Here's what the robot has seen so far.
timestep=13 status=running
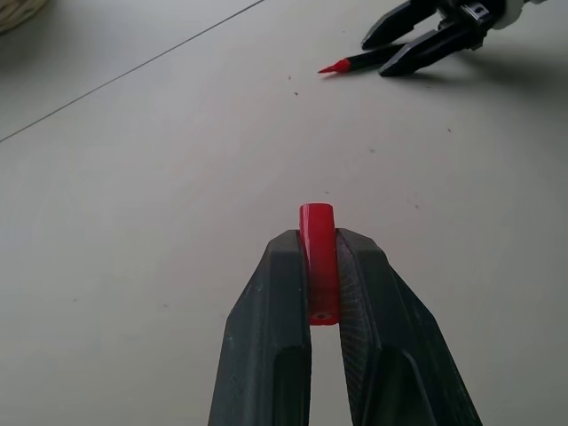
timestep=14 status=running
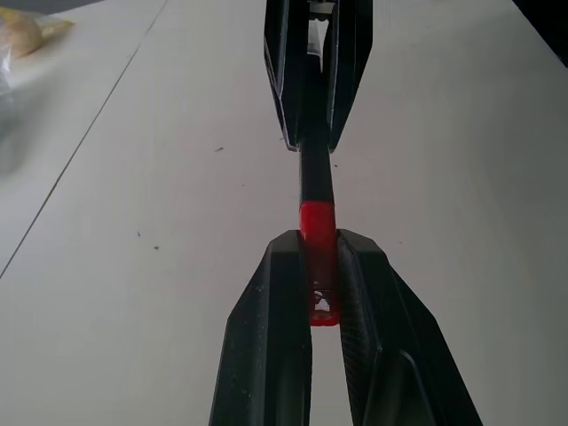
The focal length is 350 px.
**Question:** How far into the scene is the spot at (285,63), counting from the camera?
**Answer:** 0.116 m

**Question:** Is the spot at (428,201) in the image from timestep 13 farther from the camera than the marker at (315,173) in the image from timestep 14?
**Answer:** yes

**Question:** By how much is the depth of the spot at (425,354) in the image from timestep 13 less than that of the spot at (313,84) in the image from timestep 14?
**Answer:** 0.066 m

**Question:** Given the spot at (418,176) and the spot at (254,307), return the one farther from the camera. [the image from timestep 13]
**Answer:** the spot at (418,176)

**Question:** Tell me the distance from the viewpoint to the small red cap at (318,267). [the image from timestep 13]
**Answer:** 0.088 m

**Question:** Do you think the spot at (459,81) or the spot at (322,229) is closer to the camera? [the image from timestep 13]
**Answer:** the spot at (322,229)

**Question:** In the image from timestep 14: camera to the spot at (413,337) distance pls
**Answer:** 0.061 m

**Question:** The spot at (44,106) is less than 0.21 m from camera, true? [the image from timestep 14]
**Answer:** no

